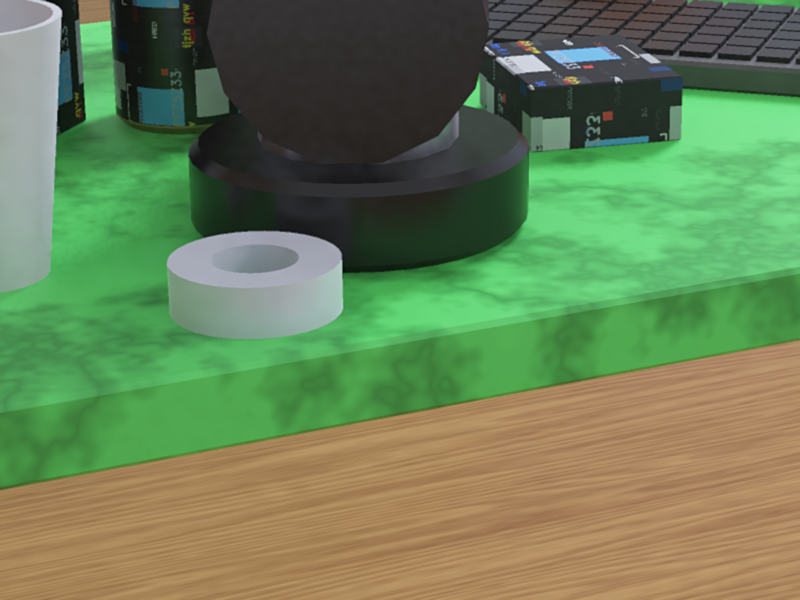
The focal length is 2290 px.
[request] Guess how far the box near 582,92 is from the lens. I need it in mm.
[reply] 1006 mm
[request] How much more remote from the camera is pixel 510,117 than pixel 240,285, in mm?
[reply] 242 mm
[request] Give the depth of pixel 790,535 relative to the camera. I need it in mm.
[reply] 2583 mm
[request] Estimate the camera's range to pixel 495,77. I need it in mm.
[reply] 1055 mm
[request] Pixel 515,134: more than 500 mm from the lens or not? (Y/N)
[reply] Y
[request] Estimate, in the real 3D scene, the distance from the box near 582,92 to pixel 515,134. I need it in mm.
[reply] 104 mm
